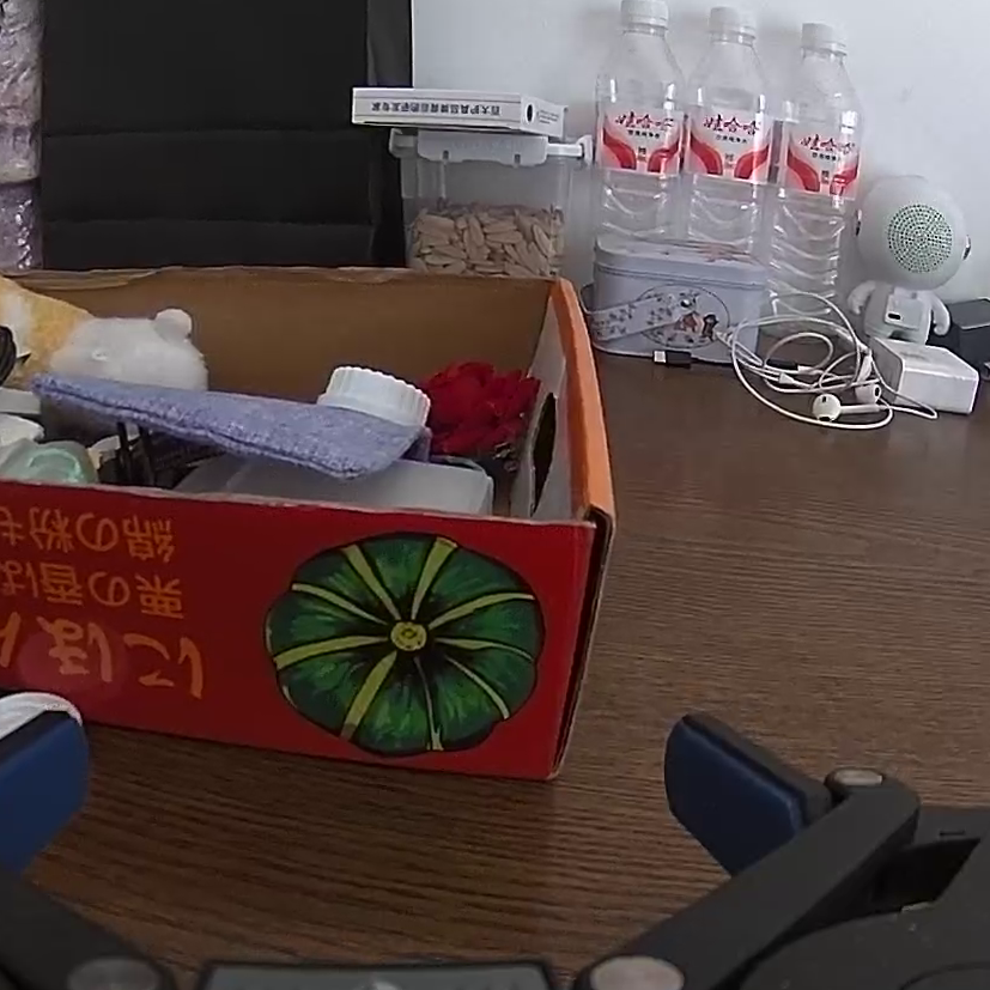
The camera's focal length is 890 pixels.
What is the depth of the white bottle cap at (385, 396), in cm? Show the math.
Real size: about 3.6 cm
Edge pixels: (328, 383), (428, 407)
Size in the image = sqrt((428 - 328)^2 + (407 - 383)^2) = 103 px
Distance from the camera = focal length * real size / size in the image = 890 * 3.6 / 103 = 31.1 cm
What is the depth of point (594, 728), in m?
0.221
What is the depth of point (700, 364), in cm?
50.1
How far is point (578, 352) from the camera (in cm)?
26.3
